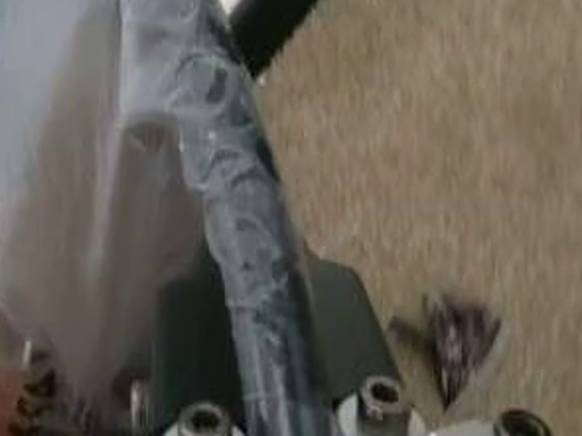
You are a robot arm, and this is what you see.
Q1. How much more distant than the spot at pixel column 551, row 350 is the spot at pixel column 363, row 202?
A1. approx. 79 mm

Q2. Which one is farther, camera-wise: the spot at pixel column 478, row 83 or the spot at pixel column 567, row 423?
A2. the spot at pixel column 478, row 83

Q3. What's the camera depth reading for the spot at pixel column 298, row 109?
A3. approx. 477 mm

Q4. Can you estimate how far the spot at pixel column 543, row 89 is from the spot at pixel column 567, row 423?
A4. approx. 143 mm

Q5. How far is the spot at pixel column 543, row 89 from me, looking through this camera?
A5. approx. 397 mm

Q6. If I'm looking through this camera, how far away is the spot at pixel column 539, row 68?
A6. approx. 402 mm

